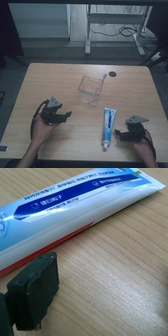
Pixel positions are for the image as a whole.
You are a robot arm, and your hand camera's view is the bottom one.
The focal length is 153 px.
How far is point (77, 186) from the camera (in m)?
0.112
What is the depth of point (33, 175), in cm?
16.0
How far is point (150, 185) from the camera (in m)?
0.134
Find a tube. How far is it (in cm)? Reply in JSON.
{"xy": [43, 213], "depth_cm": 9.6}
